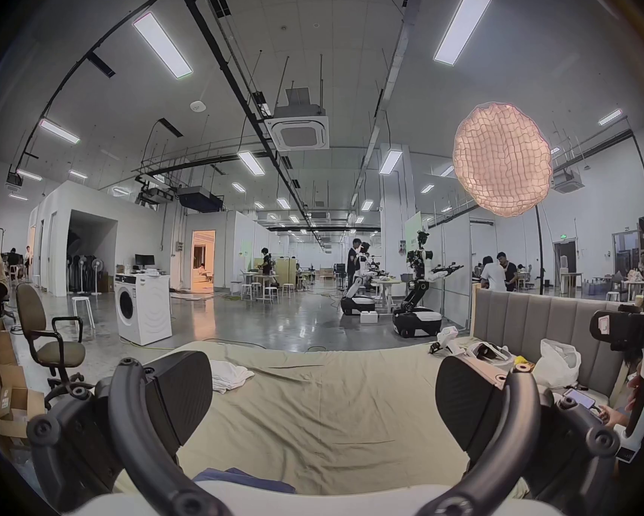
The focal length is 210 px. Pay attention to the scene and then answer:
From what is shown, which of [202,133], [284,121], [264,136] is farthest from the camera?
[202,133]

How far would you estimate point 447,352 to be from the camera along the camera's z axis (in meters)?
1.030

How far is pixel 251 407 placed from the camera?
0.618m

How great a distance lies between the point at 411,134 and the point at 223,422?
7406 millimetres

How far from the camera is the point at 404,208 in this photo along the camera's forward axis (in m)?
6.308

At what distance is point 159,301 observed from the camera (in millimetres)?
2132

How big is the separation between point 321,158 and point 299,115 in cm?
467.7

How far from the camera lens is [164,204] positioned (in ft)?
20.550

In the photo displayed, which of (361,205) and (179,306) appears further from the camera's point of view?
(361,205)

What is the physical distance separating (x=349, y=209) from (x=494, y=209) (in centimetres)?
702.5

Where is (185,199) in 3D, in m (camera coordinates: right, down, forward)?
(-4.590, -1.954, 6.027)

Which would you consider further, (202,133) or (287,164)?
(287,164)

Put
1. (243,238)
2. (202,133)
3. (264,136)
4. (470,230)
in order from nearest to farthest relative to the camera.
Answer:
1. (470,230)
2. (264,136)
3. (202,133)
4. (243,238)

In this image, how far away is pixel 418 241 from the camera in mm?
2980

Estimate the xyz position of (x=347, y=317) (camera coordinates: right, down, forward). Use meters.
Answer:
(0.503, 1.193, 4.123)

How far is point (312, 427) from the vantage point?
0.533 metres

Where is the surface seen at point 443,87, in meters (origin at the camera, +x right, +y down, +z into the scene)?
(2.807, -3.969, 3.342)

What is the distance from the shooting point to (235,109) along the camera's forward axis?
443.2 centimetres

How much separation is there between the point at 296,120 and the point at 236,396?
3518mm

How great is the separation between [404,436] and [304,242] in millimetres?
7653

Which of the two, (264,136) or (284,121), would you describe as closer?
(284,121)

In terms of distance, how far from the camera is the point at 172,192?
6194 mm

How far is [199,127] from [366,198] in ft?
20.476
